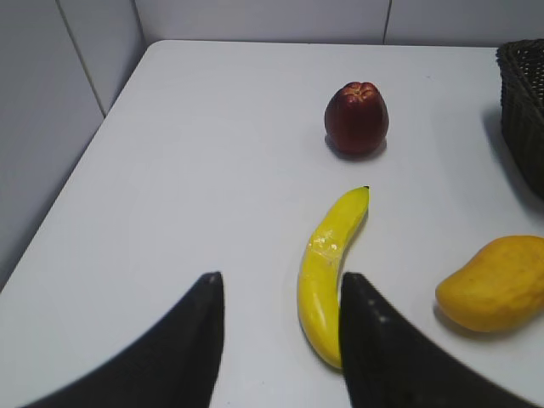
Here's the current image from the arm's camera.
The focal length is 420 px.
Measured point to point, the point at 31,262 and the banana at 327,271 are 28.4cm apart.
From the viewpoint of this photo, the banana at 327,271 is 37.5cm away.
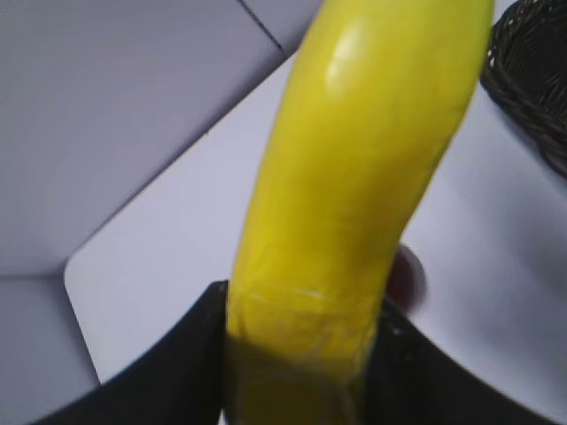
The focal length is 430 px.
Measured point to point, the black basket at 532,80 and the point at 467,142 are 9.1cm apart.
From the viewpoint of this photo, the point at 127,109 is 41.8cm away.
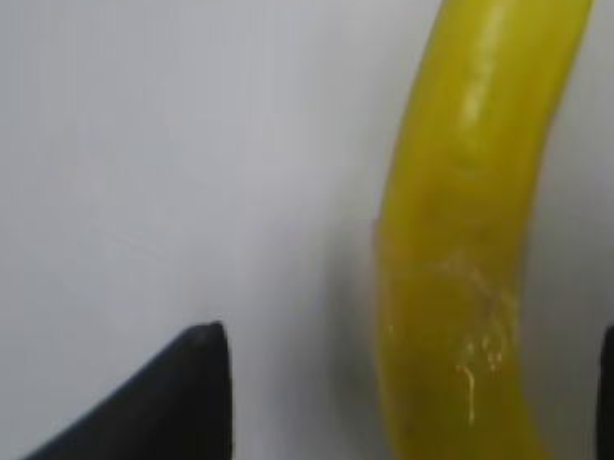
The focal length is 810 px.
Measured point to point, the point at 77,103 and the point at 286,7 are 5.9cm apart.
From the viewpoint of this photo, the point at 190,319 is 21.7cm away.
